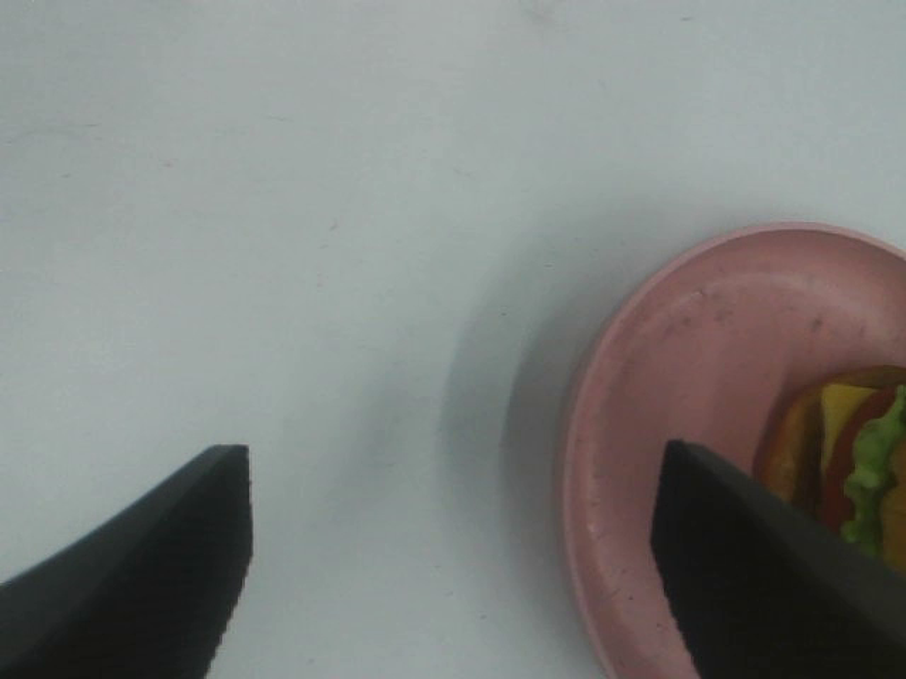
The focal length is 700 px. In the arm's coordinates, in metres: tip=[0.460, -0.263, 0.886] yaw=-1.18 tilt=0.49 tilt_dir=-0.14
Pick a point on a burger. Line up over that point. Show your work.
Burger: at (848, 450)
Where the gripper would land: (343, 418)
Error right in the picture ≈ 0.156 m
Error up in the picture ≈ -0.008 m
Picture right, in the arm's axes = (cos(yaw), sin(yaw)) = (cos(-1.18), sin(-1.18)) = (0.381, -0.925)
Picture up, in the arm's axes = (-sin(yaw), cos(yaw)) = (0.925, 0.381)
Move = error right * picture right + error up * picture up = 0.156 * (0.381, -0.925) + (-0.008) * (0.925, 0.381) = (0.052, -0.147) m
Target = tip + move = (0.460, -0.263) + (0.052, -0.147) = (0.512, -0.410) m
Distance to move = sqrt(0.052^2 + (-0.147)^2) = 0.156 m
Lined up to begin with (within 0.02 m)? 0.156 >= 0.02, so no
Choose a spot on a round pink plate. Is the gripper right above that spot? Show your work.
Round pink plate: at (666, 426)
Where the gripper would land: (343, 418)
Error right in the picture ≈ 0.122 m
Error up in the picture ≈ -0.005 m
Picture right, in the arm's axes = (cos(yaw), sin(yaw)) = (cos(-1.18), sin(-1.18)) = (0.381, -0.925)
Picture up, in the arm's axes = (-sin(yaw), cos(yaw)) = (0.925, 0.381)
Move = error right * picture right + error up * picture up = 0.122 * (0.381, -0.925) + (-0.005) * (0.925, 0.381) = (0.042, -0.115) m
Target = tip + move = (0.460, -0.263) + (0.042, -0.115) = (0.502, -0.378) m
Distance to move = sqrt(0.042^2 + (-0.115)^2) = 0.122 m
Lined up (within 0.02 m)? 0.122 >= 0.02, so no
